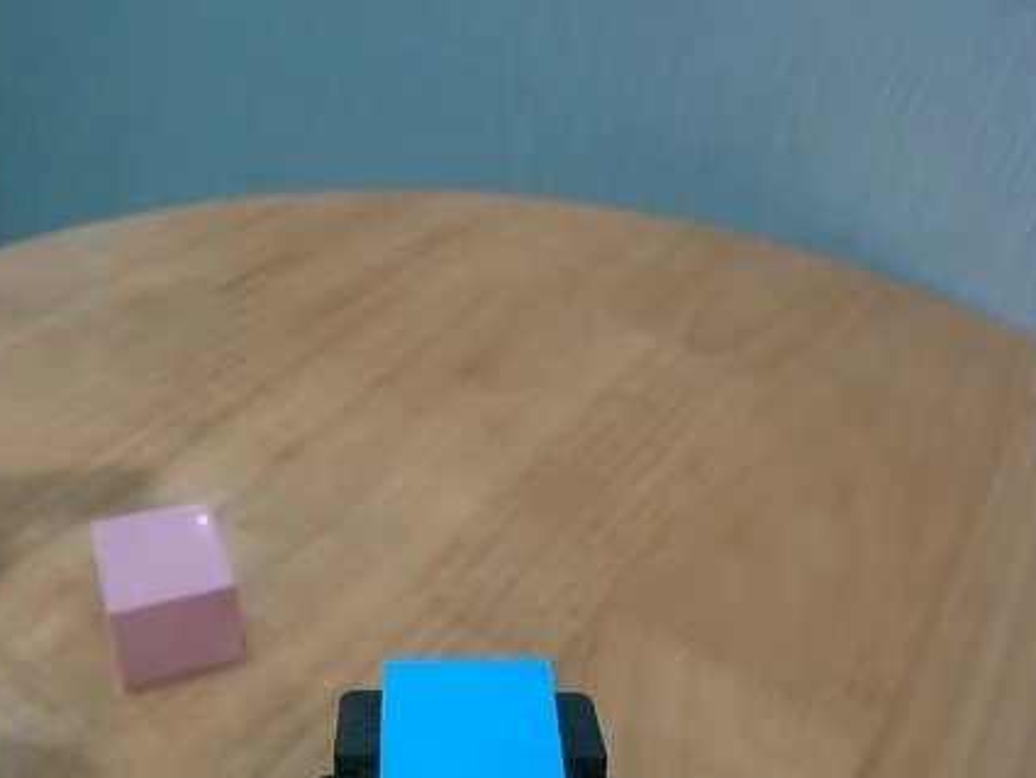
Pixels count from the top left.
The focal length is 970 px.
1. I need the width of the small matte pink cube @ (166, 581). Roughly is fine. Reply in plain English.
About 30 millimetres, judging by the image.
